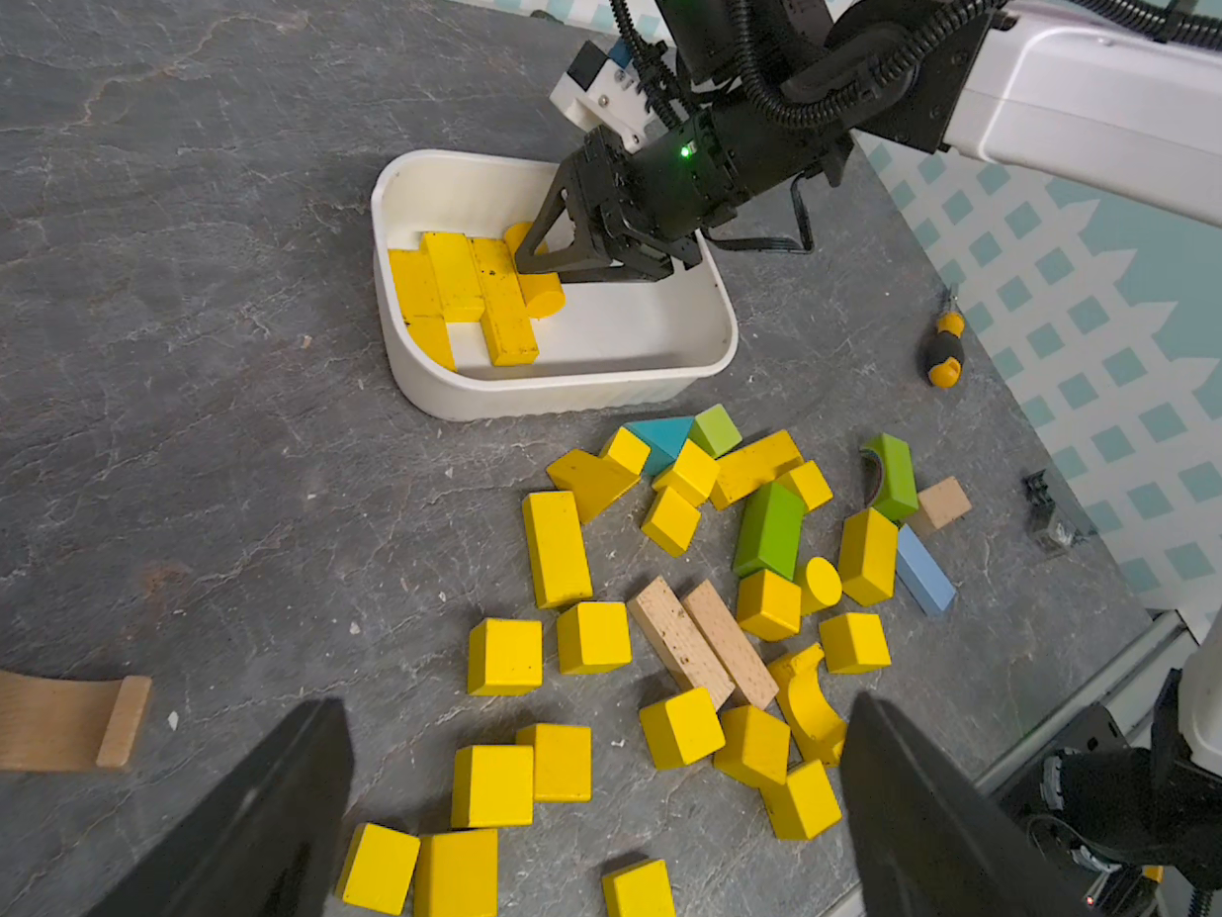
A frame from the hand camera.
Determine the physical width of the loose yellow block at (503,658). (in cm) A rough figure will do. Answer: Probably around 4 centimeters.
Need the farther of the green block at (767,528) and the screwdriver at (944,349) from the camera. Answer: My answer is the screwdriver.
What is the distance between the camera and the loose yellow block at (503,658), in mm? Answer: Around 328 millimeters.
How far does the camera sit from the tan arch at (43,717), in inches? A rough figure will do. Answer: It's roughly 10 inches from the lens.
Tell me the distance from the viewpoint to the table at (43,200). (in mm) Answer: 364 millimeters.
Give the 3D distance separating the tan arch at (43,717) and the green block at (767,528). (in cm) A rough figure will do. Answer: Around 38 centimeters, point to point.
